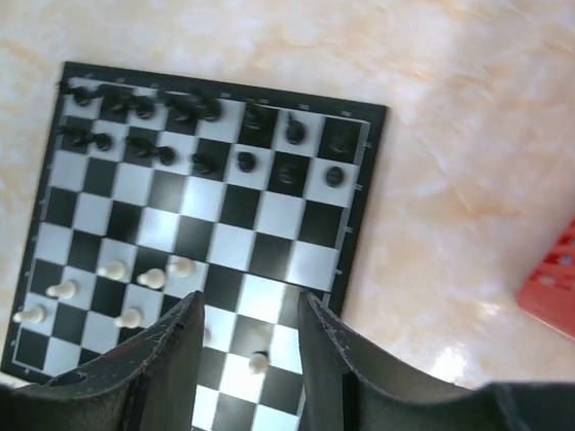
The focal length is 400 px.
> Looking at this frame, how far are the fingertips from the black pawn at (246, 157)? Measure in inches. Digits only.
6.9
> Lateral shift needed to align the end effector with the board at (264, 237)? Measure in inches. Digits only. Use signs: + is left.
-0.3
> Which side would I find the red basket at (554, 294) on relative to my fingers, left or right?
right
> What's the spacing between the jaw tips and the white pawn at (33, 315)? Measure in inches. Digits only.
10.9
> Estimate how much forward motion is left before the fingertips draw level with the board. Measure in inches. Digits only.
4.8
